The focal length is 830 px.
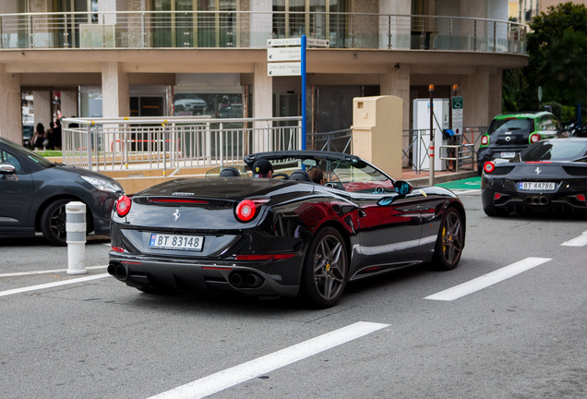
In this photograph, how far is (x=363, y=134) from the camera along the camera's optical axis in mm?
21531

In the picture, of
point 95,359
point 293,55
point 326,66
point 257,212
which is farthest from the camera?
point 326,66

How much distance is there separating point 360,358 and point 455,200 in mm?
4001

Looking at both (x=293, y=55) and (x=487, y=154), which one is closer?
(x=293, y=55)

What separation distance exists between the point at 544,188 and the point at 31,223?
25.6 feet

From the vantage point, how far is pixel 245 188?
6.87 m

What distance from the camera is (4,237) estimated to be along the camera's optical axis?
12.5m

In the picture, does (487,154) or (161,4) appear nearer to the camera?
(487,154)

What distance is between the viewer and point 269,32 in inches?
1220

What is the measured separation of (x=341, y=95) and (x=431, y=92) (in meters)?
14.6

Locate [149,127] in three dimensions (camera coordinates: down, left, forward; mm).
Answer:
(-1496, 3022, 17281)

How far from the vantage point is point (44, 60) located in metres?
31.4

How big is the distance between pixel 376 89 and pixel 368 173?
29552 millimetres

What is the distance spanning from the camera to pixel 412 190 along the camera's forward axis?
326 inches

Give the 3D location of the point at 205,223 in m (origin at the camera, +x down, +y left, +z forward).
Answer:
(0.19, 0.70, 6.53)

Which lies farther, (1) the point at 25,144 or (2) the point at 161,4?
(1) the point at 25,144

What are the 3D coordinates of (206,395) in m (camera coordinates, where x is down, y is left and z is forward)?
(1.11, 0.49, 4.67)

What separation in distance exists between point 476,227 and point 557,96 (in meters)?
37.0

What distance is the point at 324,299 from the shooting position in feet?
22.7

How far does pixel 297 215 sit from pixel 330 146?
18.3 meters

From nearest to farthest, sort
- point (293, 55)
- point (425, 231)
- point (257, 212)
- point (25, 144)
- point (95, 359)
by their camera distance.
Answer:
point (95, 359)
point (257, 212)
point (425, 231)
point (293, 55)
point (25, 144)

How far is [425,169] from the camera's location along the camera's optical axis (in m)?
25.7

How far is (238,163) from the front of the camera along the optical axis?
1725 cm
